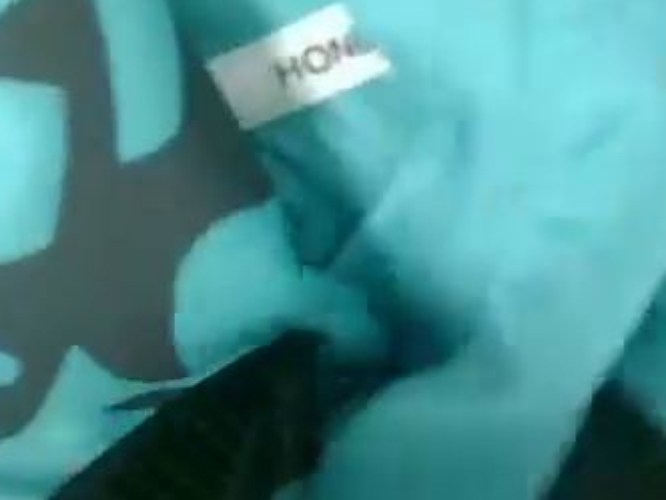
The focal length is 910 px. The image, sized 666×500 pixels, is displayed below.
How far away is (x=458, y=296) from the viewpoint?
4.82 inches

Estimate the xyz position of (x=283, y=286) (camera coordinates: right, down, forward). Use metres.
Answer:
(-0.007, 0.005, 0.128)

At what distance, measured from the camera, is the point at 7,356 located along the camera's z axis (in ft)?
0.432

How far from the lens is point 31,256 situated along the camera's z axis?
12.5 cm

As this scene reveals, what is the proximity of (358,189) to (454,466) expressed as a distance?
0.040 meters

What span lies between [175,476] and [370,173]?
48 millimetres

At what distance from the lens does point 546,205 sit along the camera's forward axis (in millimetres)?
117

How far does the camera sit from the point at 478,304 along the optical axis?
0.398ft

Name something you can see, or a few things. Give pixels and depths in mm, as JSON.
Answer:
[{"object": "teal shirt", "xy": [528, 179], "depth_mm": 118}]

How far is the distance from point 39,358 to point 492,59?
75 millimetres

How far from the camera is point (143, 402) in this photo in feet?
0.447

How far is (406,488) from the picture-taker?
11.8 centimetres

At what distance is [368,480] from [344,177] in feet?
0.135

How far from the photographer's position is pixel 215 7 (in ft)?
0.414

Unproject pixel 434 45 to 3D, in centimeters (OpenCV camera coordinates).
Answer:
(1.3, -2.7, 11.7)
